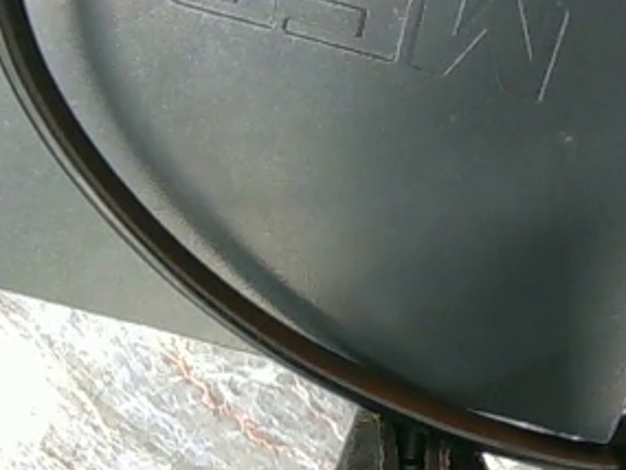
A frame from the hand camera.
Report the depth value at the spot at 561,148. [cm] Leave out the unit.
10.2
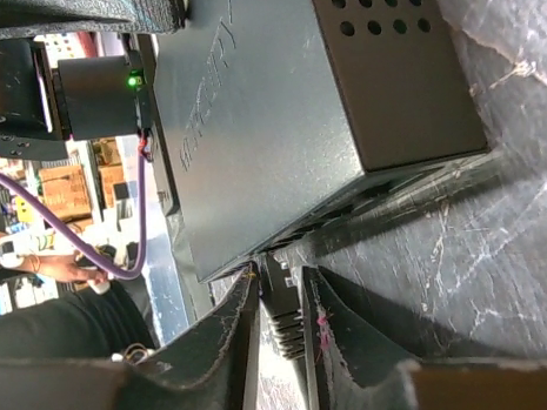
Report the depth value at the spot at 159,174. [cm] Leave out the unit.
37.6
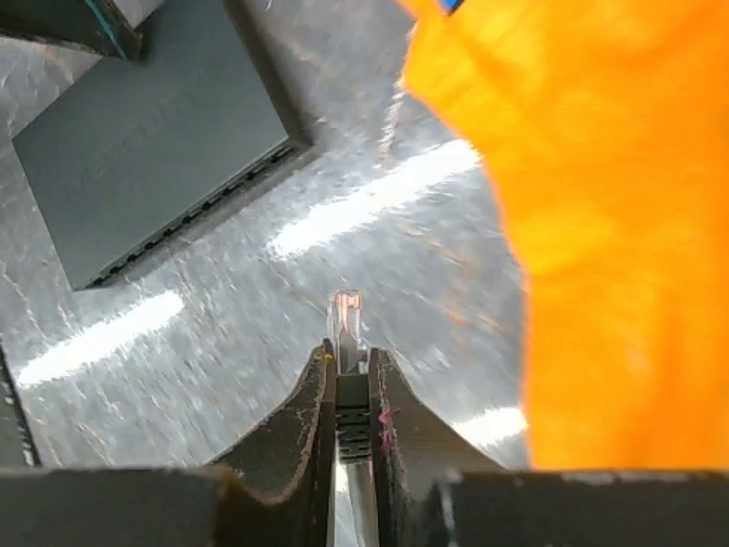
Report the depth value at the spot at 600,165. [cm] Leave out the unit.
20.3
